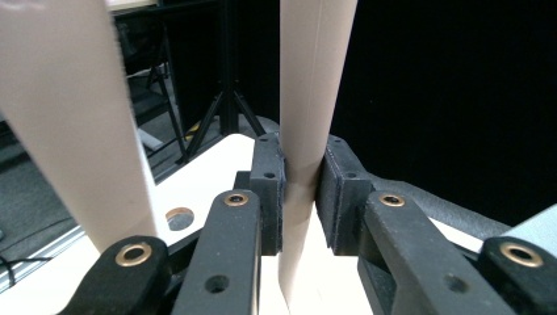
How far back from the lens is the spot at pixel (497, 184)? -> 112.3 cm
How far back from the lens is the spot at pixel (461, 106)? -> 102.5 cm
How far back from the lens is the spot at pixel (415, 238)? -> 6.1 cm
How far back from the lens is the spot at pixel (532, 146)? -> 99.2 cm
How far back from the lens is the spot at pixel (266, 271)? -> 39.6 cm
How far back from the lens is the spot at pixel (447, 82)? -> 100.3 cm
